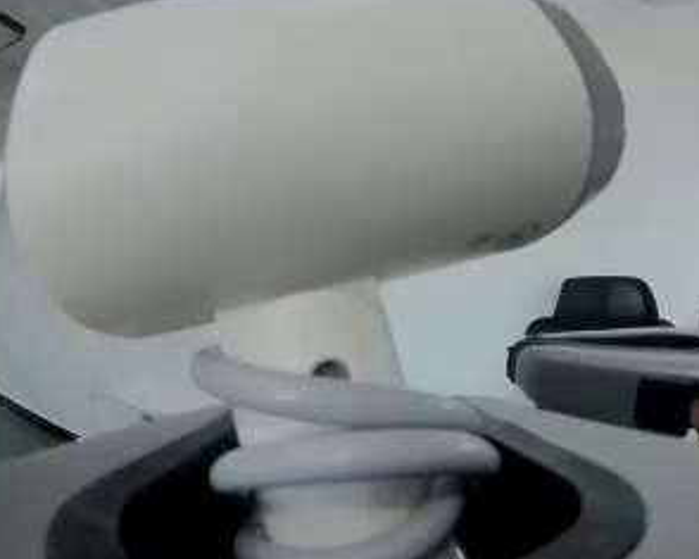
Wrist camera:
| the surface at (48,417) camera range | 2.0 meters |
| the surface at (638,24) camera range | 1.1 meters |
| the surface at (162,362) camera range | 1.7 meters |
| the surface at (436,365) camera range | 1.4 meters |
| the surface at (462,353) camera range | 1.3 meters |
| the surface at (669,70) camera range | 1.1 meters |
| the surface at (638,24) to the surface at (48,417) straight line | 4.1 meters |
